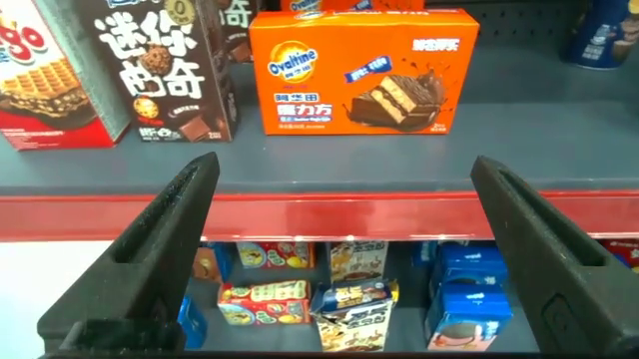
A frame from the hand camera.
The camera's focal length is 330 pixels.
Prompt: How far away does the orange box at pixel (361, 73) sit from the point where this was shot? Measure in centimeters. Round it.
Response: The depth is 27 centimeters.

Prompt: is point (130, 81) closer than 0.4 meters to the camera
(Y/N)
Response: Y

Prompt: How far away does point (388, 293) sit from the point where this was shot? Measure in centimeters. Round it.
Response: About 47 centimeters from the camera.

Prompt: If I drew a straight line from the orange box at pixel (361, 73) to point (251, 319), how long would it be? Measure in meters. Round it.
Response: Roughly 0.47 meters in a straight line.

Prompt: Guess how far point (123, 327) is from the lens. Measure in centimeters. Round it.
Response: Close to 6 centimeters.

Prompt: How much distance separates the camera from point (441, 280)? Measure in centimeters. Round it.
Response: Depth: 55 centimeters.

